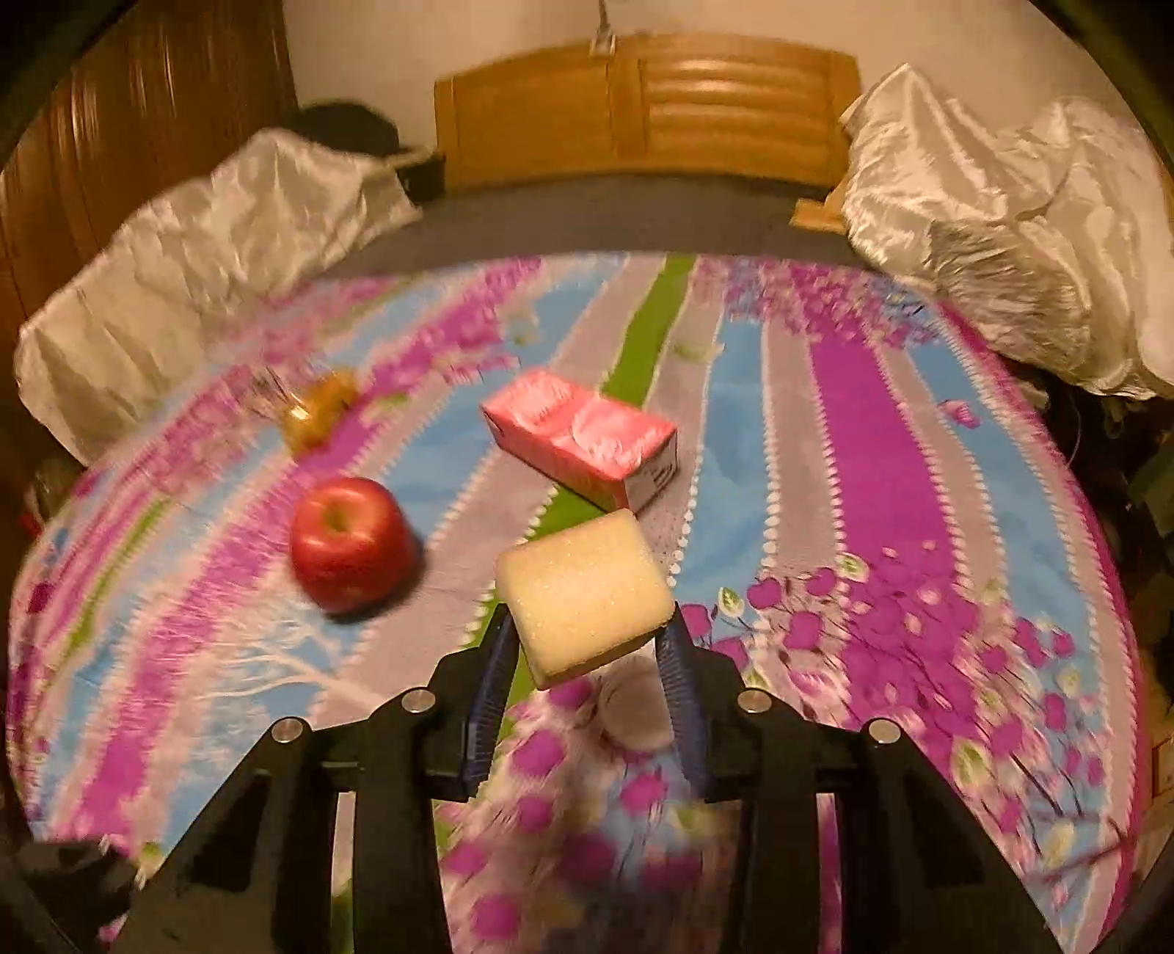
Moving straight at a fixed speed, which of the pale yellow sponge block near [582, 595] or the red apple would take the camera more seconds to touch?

the red apple

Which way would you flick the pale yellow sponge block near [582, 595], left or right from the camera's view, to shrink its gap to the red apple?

left

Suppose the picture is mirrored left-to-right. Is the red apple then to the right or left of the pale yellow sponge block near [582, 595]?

right

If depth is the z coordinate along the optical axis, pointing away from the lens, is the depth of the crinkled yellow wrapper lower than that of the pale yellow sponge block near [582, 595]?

no

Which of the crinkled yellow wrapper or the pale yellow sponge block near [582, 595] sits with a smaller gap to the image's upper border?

the crinkled yellow wrapper

